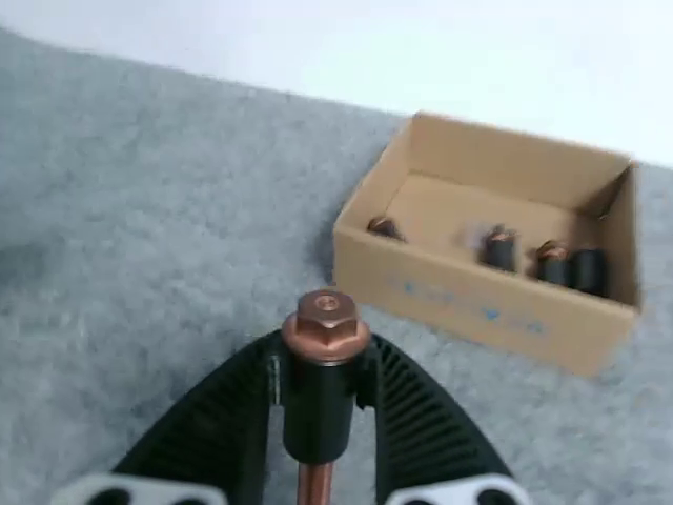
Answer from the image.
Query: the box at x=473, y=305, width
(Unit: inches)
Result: About 5.9 inches.
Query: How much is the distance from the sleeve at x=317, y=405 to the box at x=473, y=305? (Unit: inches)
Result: About 5.6 inches.
